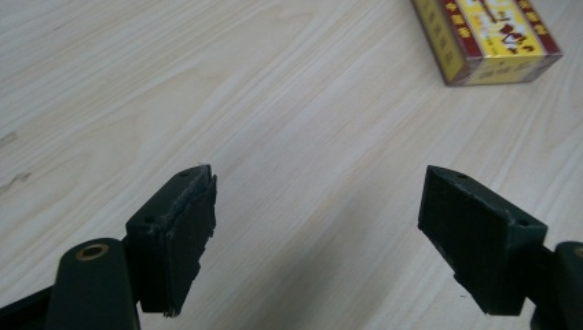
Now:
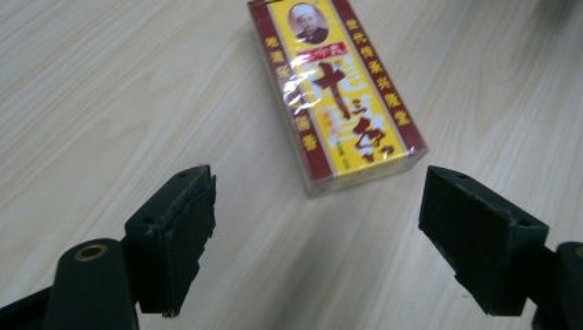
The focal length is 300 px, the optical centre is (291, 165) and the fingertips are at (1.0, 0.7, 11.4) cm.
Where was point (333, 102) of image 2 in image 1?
[482, 10]
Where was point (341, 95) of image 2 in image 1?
[489, 7]
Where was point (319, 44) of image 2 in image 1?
out of view
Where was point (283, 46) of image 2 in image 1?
out of view
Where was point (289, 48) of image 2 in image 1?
out of view
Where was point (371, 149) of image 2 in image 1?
[515, 45]
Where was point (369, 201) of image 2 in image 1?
[489, 107]
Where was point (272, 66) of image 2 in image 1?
out of view
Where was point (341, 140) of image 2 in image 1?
[490, 35]
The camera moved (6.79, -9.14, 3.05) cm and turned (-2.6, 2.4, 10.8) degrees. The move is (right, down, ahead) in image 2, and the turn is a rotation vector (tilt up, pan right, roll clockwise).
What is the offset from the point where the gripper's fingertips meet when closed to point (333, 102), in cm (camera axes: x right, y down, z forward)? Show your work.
In image 1: (482, 10)
Lens distortion: small
Without the rotation = (482, 10) rotated by (2.6, -2.4, -10.8) degrees = (436, -36)
Parallax in y = -36 − 102 = -138 px
Pixels from centre = -36 − 165 = -201 px
Depth = (focal length × move down − pixels from centre × move ahead) / parallax = (300 × (-9.14) − (-201) × 3.05) / (-138) = (-2742 − (-613.05)) / (-138) = -2128.95 / (-138) = 15.4 cm
Right of the camera = (x − centre x) × depth / focal length = (333 − 291) × 15.4 / 300 = 2.2 cm
Down from the camera = (y − centre y) × depth / focal length = (102 − 165) × 15.4 / 300 = -3.2 cm
Offset = (right, down, depth) − fingertips = (2.2, -3.2, 15.4) − (1.0, 0.7, 11.4) = (1.2, -3.9, 4.0) cm
Between the fingers? no
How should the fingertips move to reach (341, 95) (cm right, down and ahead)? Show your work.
In image 1: (489, 7)
Lens distortion: small
Without the rotation = (489, 7) rotated by (2.6, -2.4, -10.8) degrees = (443, -40)
Parallax in y = -40 − 95 = -135 px
Pixels from centre = -40 − 165 = -205 px
Depth = (focal length × move down − pixels from centre × move ahead) / parallax = (300 × (-9.14) − (-205) × 3.05) / (-135) = (-2742 − (-625.25)) / (-135) = -2116.75 / (-135) = 15.7 cm
Right of the camera = (x − centre x) × depth / focal length = (341 − 291) × 15.7 / 300 = 2.6 cm
Down from the camera = (y − centre y) × depth / focal length = (95 − 165) × 15.7 / 300 = -3.7 cm
Offset = (right, down, depth) − fingertips = (2.6, -3.7, 15.7) − (1.0, 0.7, 11.4) = (1.6, -4.4, 4.3) cm
Between the fingers? no
